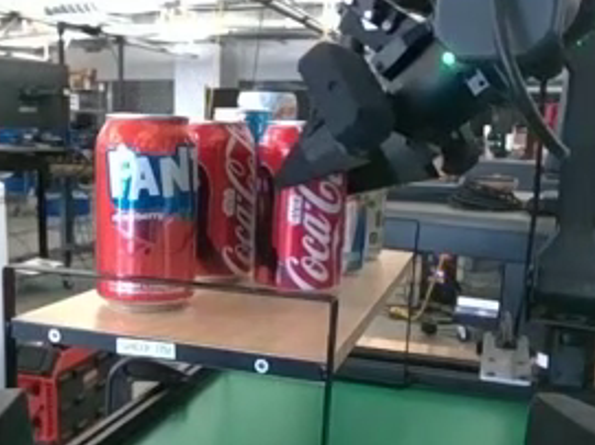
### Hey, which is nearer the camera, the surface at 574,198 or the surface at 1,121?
the surface at 574,198

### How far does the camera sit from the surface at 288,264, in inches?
20.5 in

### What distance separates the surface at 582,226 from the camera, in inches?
26.9 in

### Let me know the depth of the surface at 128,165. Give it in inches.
16.8 in

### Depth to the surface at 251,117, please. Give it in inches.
22.8 in

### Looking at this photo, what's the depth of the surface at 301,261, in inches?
20.2 in

